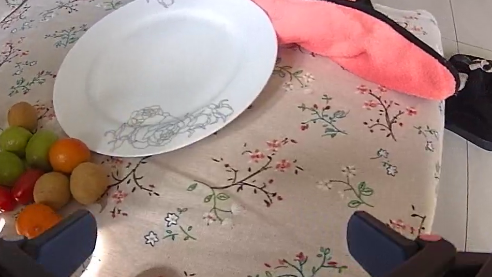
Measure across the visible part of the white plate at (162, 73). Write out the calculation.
Actual size ≈ 20.4 cm
Opposite edges: (60, 123), (268, 19)
Size in pixels = sqrt((268 - 60)^2 + (123 - 19)^2) = 233 px
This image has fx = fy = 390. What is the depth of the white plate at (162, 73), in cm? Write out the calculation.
Depth = focal length * actual size / size in pixels = 390 * 20.4 / 233 = 34.1 cm
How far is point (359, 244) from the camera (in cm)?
11.6
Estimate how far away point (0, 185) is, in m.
0.27
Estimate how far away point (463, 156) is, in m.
0.63
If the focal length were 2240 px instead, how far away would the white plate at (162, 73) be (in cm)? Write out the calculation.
Depth = focal length * actual size / size in pixels = 2240 * 20.4 / 233 = 196.1 cm
